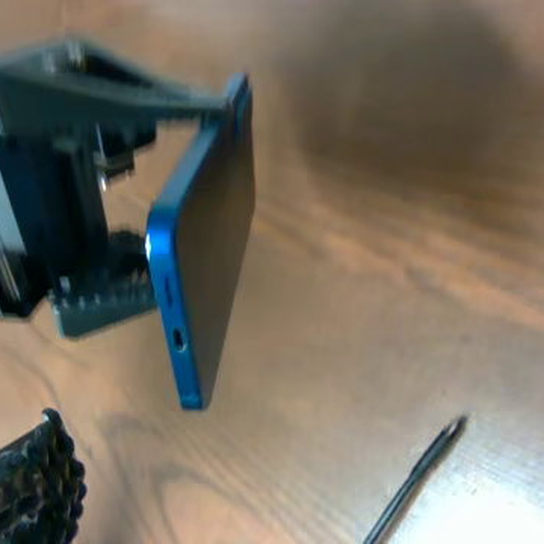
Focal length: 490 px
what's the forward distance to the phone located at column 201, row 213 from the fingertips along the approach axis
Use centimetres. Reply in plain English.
In the gripper's forward direction, the gap from the tips to the phone located at column 201, row 213 measures 7.5 centimetres.
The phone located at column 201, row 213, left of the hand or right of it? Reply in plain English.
The phone located at column 201, row 213 lies to the gripper's left.
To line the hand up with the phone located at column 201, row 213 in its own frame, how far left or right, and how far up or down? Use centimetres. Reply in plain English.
The alignment correction needed for the phone located at column 201, row 213 in the end effector's frame is 3.2 centimetres left and 2.3 centimetres up.
